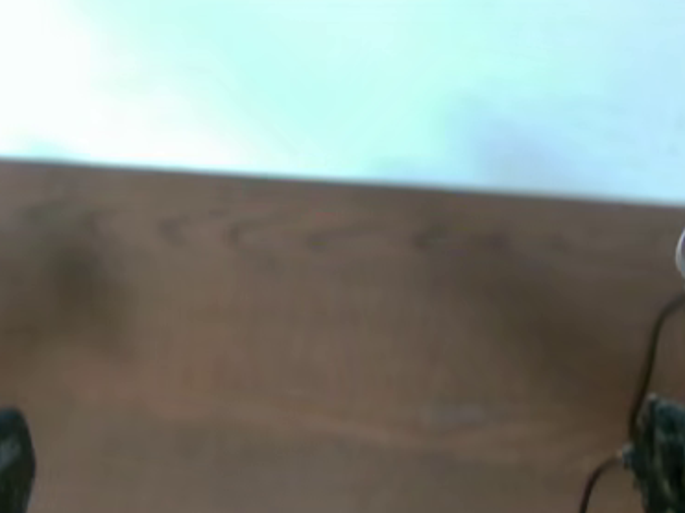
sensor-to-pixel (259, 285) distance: 73.1 cm
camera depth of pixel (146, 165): 85.3 cm
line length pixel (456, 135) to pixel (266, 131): 23.9 cm
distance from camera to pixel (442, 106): 69.7 cm
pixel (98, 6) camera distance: 64.3 cm
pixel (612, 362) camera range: 65.2 cm
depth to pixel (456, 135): 73.2 cm
